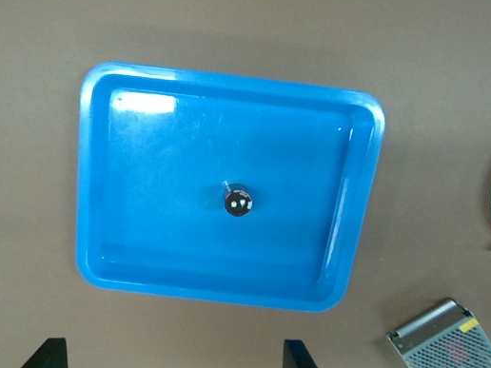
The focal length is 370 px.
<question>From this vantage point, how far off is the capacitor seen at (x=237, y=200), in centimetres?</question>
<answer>Looks like 40.7 cm.</answer>
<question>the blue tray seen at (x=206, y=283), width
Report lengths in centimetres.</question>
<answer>Around 33.5 cm, I'd say.</answer>
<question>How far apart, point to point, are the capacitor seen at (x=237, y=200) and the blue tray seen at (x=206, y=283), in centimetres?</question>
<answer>Best guess: 12.4 cm.</answer>
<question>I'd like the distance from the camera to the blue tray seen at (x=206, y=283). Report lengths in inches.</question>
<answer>18.4 in.</answer>
